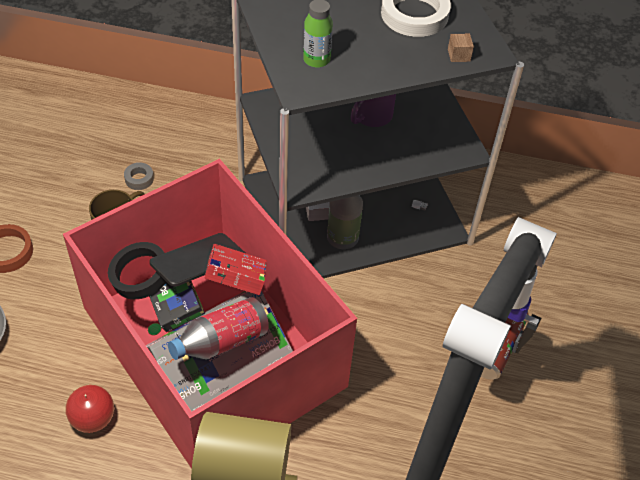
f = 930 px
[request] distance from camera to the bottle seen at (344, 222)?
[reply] Its depth is about 6 feet.
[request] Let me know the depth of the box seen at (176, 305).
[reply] Looks like 5 feet.
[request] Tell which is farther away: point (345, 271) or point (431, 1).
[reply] The farther one is point (345, 271).
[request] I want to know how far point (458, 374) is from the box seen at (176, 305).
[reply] Roughly 2 feet.
